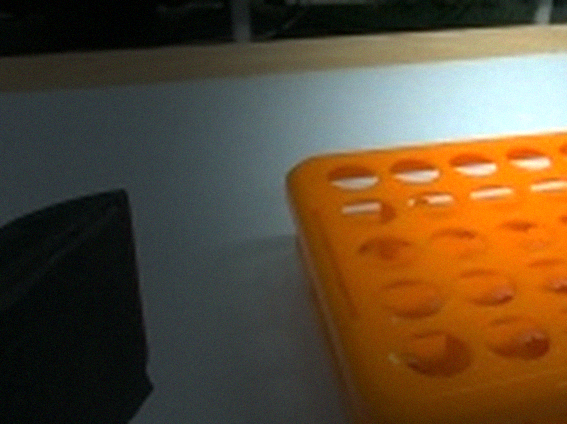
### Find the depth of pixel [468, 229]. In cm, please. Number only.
24.0

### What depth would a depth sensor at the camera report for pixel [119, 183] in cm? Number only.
35.6

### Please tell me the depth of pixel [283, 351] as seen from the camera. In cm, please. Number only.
26.5

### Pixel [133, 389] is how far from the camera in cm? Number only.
9.2

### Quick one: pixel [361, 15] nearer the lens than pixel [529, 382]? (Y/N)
N

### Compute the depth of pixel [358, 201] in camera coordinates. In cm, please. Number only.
25.6

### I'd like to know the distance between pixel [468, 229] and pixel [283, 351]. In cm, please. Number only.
7.5

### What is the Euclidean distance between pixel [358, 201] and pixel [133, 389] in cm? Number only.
17.0

